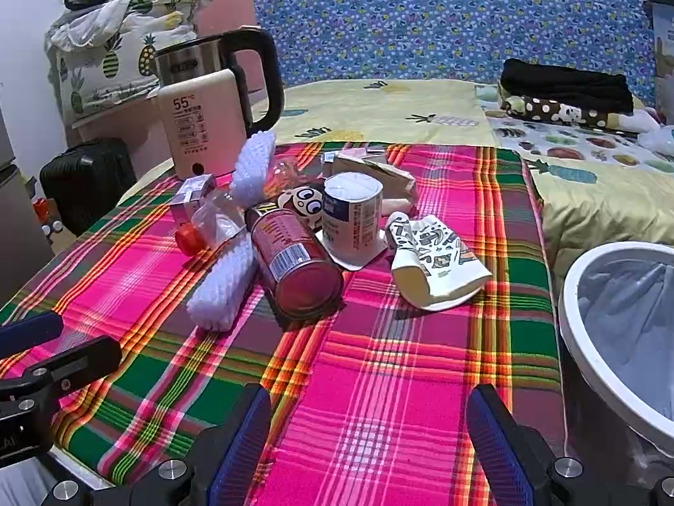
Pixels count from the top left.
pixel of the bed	(x=657, y=192)
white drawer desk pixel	Not in this picture.
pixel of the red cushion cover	Not in the image.
